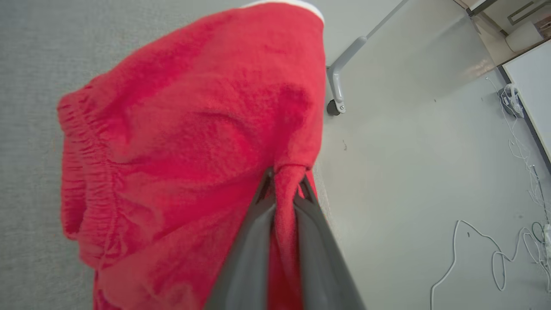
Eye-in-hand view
The pale floor at (409,172) and point (373,255): which is further from the camera?
(a) the pale floor at (409,172)
(b) point (373,255)
-> a
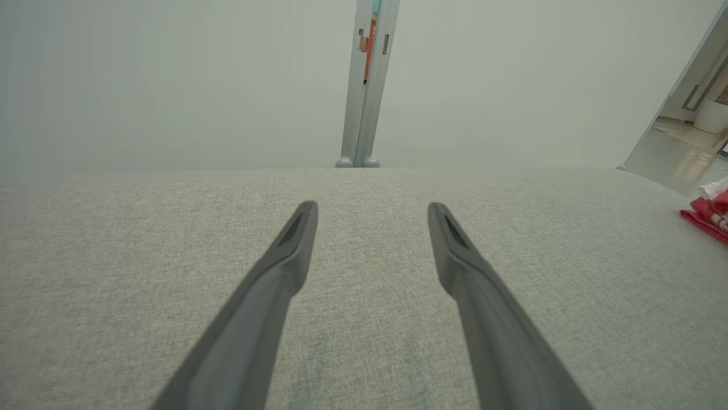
Point (617,306) and point (63,47): which is further from the camera?
(a) point (63,47)
(b) point (617,306)
-> a
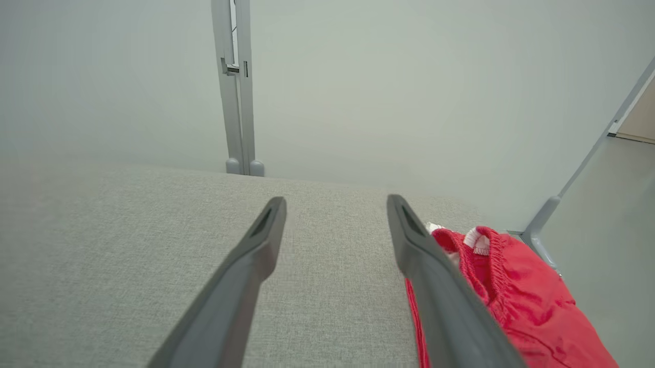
Point (212,209) and the garment at (521,285): which is further from the camera?
(a) the garment at (521,285)
(b) point (212,209)
-> b
